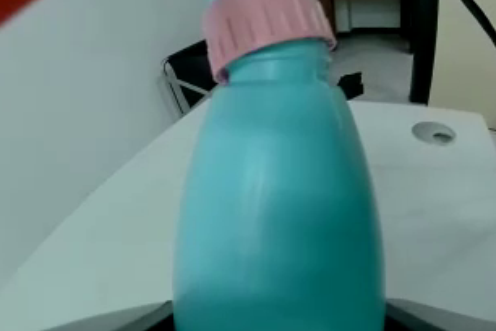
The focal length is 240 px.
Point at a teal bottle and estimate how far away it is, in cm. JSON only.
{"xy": [279, 283], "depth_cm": 5.4}
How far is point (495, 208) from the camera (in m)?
0.220
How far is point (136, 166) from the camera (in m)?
0.427
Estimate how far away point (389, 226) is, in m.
0.233
